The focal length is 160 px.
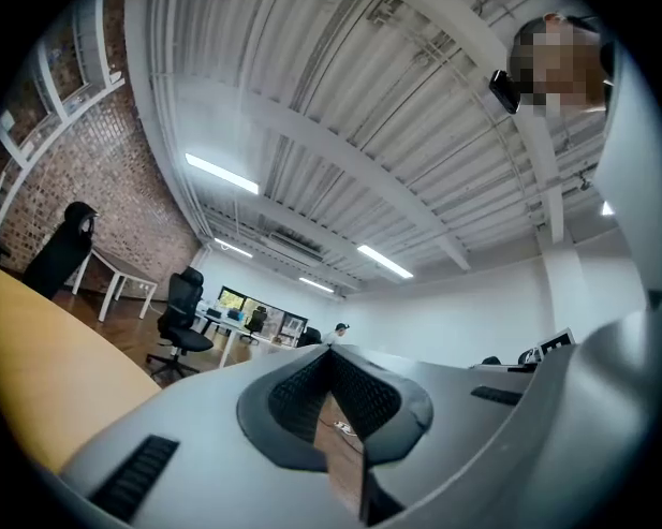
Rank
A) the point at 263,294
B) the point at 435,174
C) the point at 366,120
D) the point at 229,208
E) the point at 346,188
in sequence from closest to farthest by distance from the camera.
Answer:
the point at 366,120, the point at 435,174, the point at 346,188, the point at 229,208, the point at 263,294

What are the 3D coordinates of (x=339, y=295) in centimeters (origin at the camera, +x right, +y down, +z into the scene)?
(30.3, 110.7, 570.8)

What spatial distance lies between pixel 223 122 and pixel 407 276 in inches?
146.66

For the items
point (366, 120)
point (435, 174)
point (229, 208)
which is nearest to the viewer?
point (366, 120)

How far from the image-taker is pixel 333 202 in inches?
98.48

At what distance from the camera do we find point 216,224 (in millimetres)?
3896

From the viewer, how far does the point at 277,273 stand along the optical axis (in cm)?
521.6

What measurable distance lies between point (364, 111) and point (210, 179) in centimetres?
280.9

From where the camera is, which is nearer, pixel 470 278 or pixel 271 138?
pixel 271 138

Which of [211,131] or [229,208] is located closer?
[211,131]

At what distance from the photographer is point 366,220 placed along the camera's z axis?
8.779 ft

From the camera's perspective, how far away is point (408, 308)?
3.492 m

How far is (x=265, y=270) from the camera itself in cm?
516.7

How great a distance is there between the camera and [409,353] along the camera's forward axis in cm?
294.7

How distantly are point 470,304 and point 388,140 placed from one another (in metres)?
2.869

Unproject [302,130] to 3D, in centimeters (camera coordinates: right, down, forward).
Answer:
(-28.8, -133.8, 132.7)

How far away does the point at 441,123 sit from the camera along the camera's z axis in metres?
1.058

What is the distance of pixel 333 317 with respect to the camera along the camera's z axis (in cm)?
581.3

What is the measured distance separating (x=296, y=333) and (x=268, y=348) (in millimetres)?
1517

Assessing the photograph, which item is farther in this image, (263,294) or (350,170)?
(263,294)

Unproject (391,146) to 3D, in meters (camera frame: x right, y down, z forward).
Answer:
(0.649, -1.269, 1.457)

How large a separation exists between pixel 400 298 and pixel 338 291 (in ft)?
7.968

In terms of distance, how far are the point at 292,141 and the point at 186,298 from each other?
7.407ft
